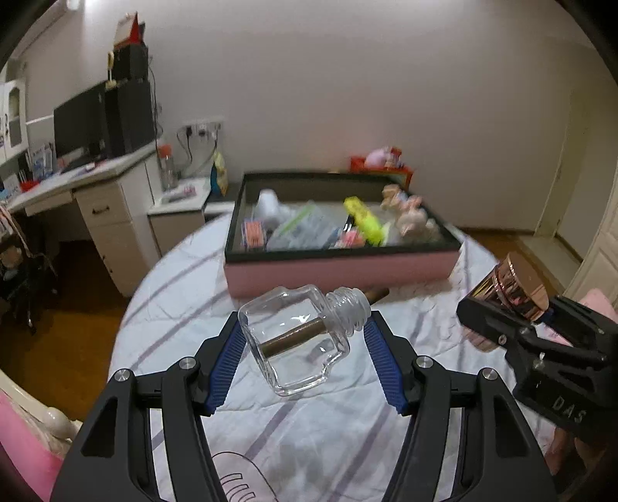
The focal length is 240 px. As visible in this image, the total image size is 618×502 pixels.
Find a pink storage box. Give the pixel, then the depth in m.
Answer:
[340,267], 0.239 m

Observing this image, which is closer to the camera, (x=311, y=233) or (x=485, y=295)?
(x=485, y=295)

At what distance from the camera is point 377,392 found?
0.545 ft

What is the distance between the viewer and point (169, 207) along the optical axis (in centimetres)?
100.7

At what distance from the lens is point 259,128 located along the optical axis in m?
1.17

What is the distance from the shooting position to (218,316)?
0.729 ft

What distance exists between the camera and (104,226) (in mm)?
800

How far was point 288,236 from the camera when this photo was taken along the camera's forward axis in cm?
25.2

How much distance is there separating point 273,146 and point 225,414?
1.32m

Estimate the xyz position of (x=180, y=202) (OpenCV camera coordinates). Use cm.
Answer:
(-60.2, -25.5, 103.6)

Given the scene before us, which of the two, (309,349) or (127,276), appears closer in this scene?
(309,349)

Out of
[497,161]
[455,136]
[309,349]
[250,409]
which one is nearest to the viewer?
[309,349]

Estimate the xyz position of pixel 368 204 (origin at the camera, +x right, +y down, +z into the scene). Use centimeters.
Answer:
(12.3, -9.4, 43.4)

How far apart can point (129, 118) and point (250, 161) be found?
2.411 ft

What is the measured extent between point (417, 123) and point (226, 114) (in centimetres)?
115.1

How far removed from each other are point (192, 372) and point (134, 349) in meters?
0.17

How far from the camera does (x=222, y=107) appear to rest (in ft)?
3.47

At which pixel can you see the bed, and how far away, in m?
[309, 436], 0.136 m

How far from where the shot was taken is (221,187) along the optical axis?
3.817ft

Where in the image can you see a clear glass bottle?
(297,340)
